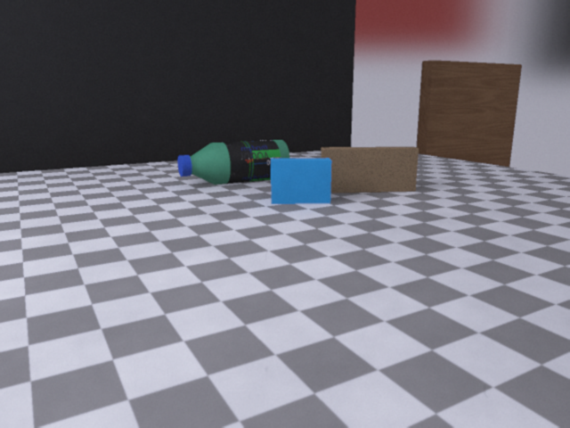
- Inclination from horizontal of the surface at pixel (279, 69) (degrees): 90
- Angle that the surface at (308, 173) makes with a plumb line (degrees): 0
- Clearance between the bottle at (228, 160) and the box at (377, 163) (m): 0.077
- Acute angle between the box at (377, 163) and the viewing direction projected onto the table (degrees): 85
